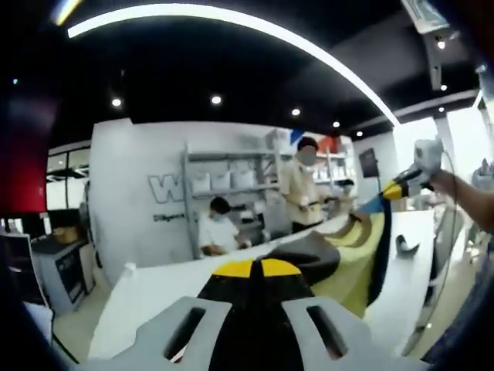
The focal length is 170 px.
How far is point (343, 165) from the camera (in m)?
4.150
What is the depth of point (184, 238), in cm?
250.7
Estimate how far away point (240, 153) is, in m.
2.568
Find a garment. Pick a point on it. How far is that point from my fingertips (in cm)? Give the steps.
Where the fingertips would meet: at (247, 249), depth: about 12.4 cm
Garment: at (297, 183), depth: about 166.1 cm
Ahead = object depth - fingertip depth = 166.1 - 12.4 = 153.7 cm
Right of the fingertips: about 48.6 cm
Down from the fingertips: about -7.7 cm
Distance = sqrt(ahead^2 + right^2 + down^2) = sqrt(153.7^2 + 48.6^2 + (-7.7)^2) = 161.4 cm
